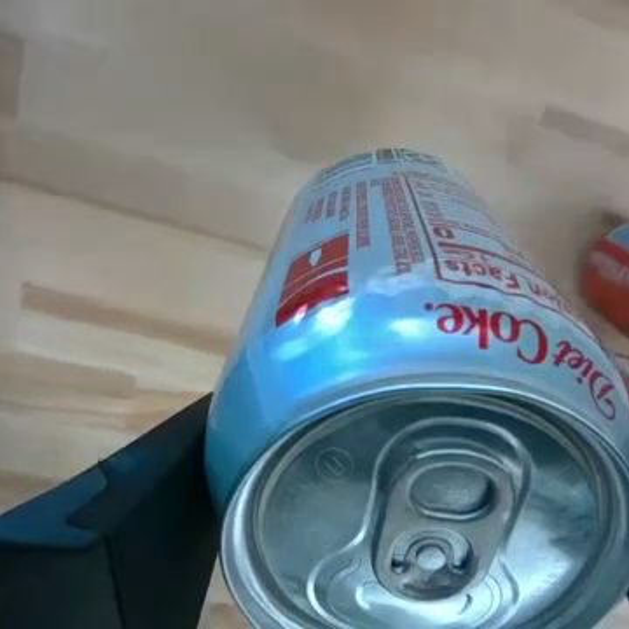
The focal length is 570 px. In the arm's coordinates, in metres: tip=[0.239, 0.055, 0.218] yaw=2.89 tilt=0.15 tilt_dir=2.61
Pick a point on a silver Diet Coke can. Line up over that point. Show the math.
Silver Diet Coke can: at (423, 444)
Going straight down, the gripper lands at: (406, 418)
Gap right in the image ≈ -0.005 m, ignoring height (the point only appears right of the landing spot because of the viewpoint)
Gap up in the image ≈ 0.017 m, ignoring height (the point only appears below the landing spot because of the viewpoint)
Image right, in the arm's axes = (cos(yaw), sin(yaw)) = (cos(2.89), sin(2.89)) = (-0.969, 0.249)
Image up, in the arm's axes = (-sin(yaw), cos(yaw)) = (-0.249, -0.969)
Move = gap right · image right + gap up · image up = -0.005 · (-0.969, 0.249) + 0.017 · (-0.249, -0.969) = (0.001, -0.018) m
Target = tip + move = (0.239, 0.055) + (0.001, -0.018) = (0.240, 0.037) m
Length of the move = √(0.001² + (-0.018)²) = 0.018 m
Already lined up (within 0.02 m)? 0.018 < 0.02, so yes
